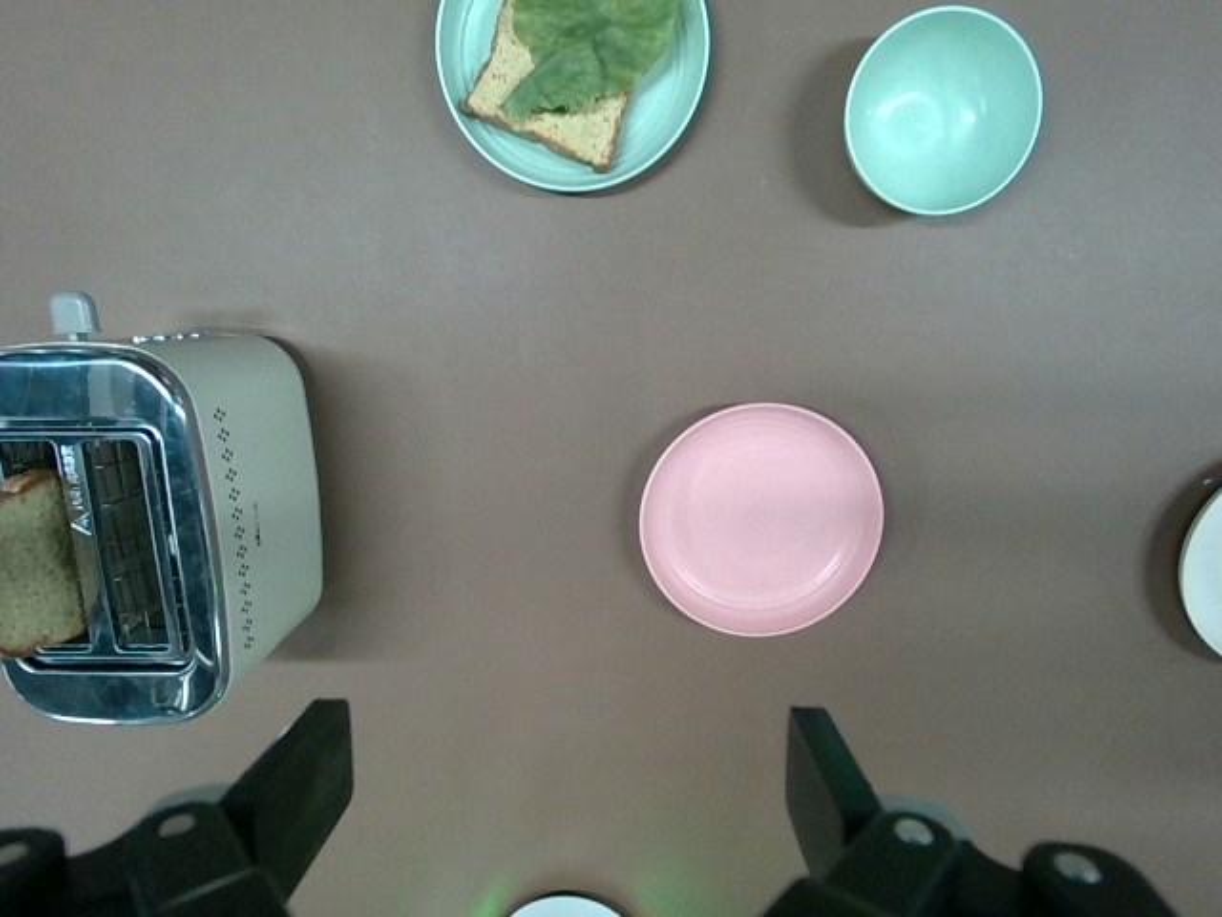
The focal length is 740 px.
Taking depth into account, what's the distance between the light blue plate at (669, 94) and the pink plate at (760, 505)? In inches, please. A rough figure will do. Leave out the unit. 13
